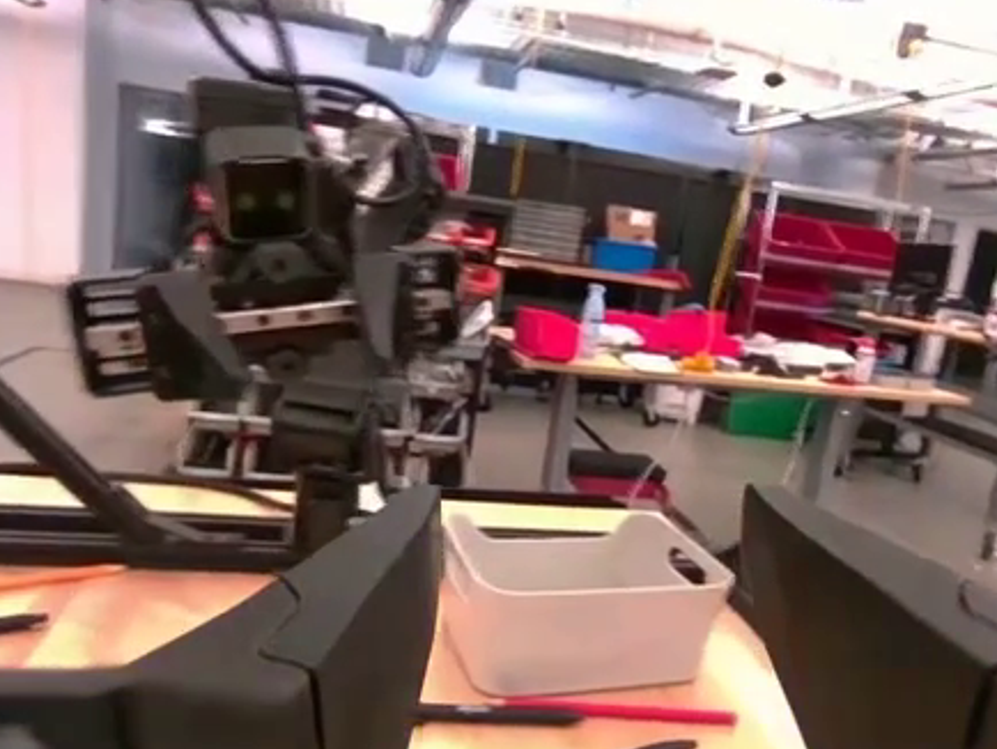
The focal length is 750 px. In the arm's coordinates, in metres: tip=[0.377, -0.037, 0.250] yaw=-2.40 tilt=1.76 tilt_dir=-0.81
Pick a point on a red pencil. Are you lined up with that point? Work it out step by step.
Red pencil: pixel (609, 711)
Where the gripper would land if it went straight down: below the image
Error right in the image ≈ 0.083 m
Error up in the image ≈ 0.342 m
Image right, in the arm's axes = (cos(yaw), sin(yaw)) = (cos(-2.40), sin(-2.40)) = (-0.737, -0.675)
Image up, in the arm's axes = (-sin(yaw), cos(yaw)) = (0.675, -0.737)
Move = error right * image right + error up * image up = 0.083 * (-0.737, -0.675) + 0.342 * (0.675, -0.737) = (0.170, -0.308) m
New position = tip + move = (0.377, -0.037) + (0.170, -0.308) = (0.547, -0.345) m
Length of the move = sqrt(0.170^2 + (-0.308)^2) = 0.352 m
Lined up (within 0.02 m)? 0.352 >= 0.02, so no
